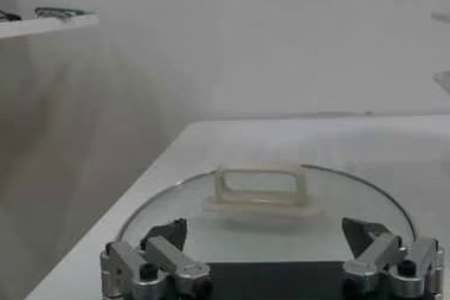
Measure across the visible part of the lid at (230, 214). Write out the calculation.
Real size ≈ 28.6 cm
Edge pixels: (131, 217), (403, 211)
Size in the image = √((403 - 131)² + (217 - 211)²) = 272 px
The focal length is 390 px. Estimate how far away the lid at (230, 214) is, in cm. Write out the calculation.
Depth = focal length × real size / size in the image = 390 × 28.6 / 272 = 41.0 cm
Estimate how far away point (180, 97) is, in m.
0.74
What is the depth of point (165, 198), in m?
0.46
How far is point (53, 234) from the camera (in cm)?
90.3
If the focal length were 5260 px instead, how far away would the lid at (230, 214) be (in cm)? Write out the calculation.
Depth = focal length × real size / size in the image = 5260 × 28.6 / 272 = 553.1 cm
